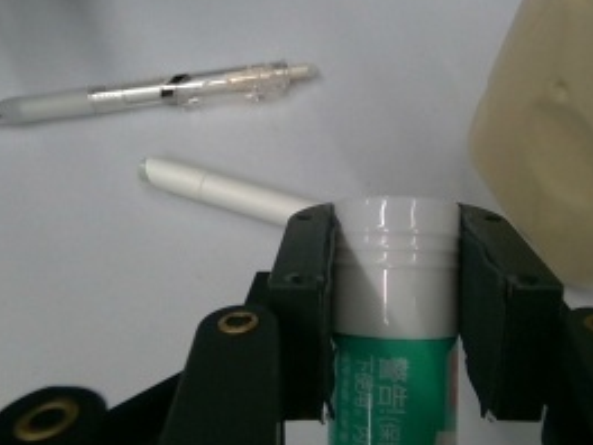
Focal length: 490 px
distance from camera to the green-labelled tube at <396, 376>, in millimeters?
Answer: approx. 69 mm
Give me the range from the camera to the point at <10, 169>. (in millimeters)
Answer: approx. 221 mm
Tell me the distance from the viewpoint to the point at <16, 100>. (in millimeters)
Answer: approx. 223 mm
Determine whether the point at <183, 264> is located at a distance greater than 300 mm from the camera. Reply YES or NO.
Answer: NO
